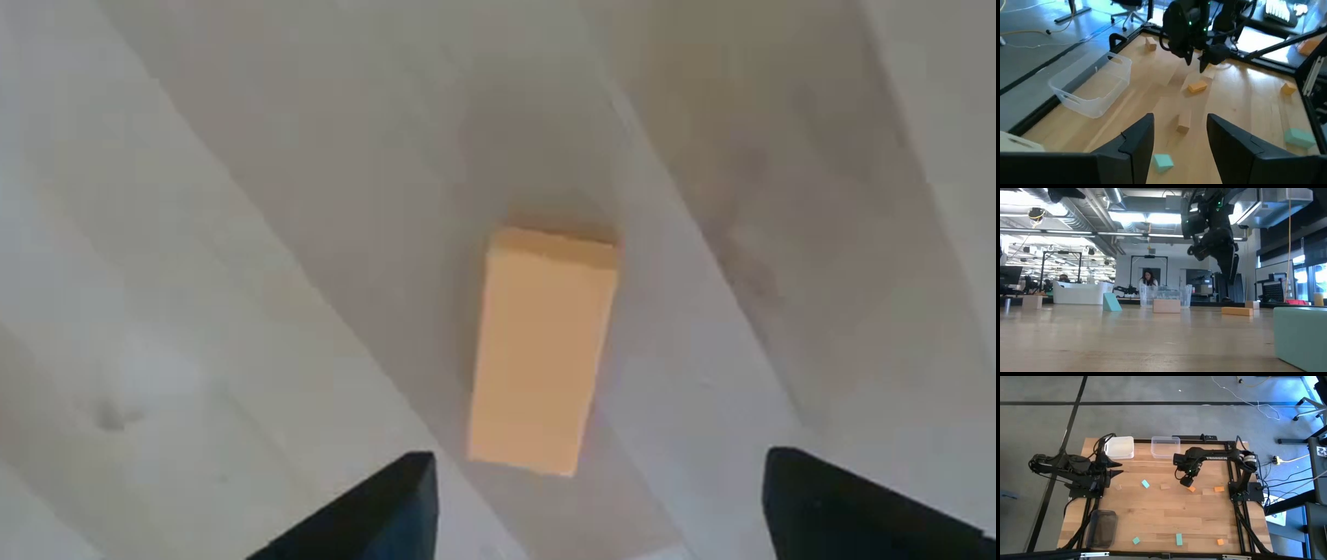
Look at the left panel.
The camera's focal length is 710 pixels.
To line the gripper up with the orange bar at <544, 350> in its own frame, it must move 0.001 m up.
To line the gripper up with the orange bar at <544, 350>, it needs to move 0.010 m left.
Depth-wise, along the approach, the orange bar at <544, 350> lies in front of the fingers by 0.063 m.
